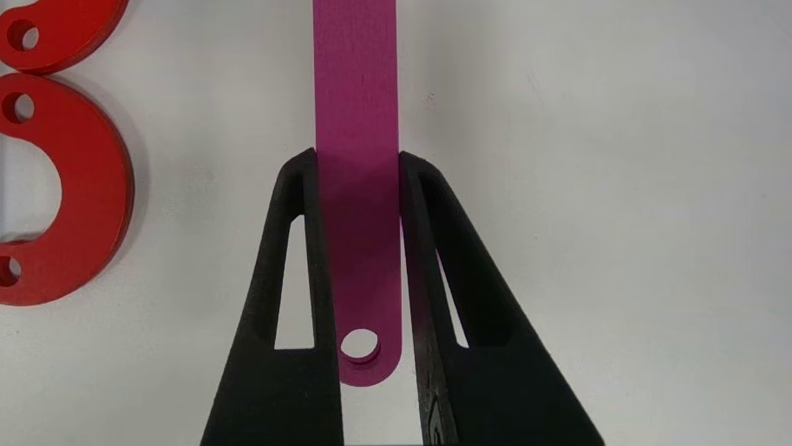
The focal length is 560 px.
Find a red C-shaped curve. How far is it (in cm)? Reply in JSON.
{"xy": [68, 128], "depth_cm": 17.0}
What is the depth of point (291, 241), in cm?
18.0
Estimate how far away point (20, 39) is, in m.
0.175
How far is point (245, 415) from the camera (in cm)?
7.1
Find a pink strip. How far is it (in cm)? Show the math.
Pixel: (356, 193)
Edges: (316, 137), (397, 135)
Size in pixels = √((397 − 316)² + (137 − 135)²) = 81 px
True size ≈ 1.8 cm
Distance = focal length × true size / size in pixels = 560 × 1.8 / 81 = 12.4 cm
